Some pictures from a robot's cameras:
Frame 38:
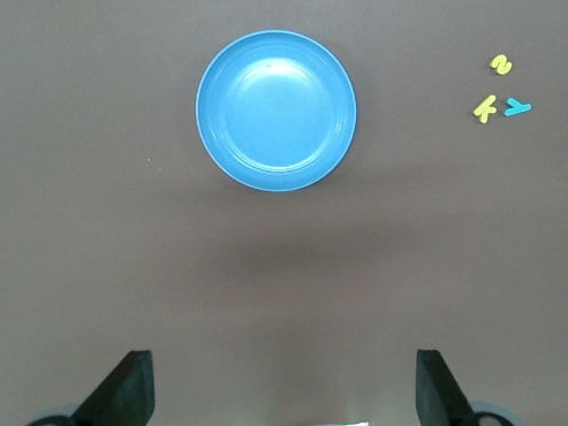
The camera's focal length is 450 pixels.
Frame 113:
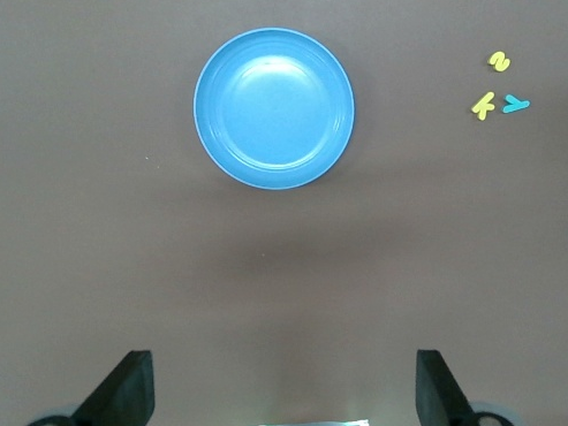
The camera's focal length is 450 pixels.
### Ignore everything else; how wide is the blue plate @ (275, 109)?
Roughly 0.199 m

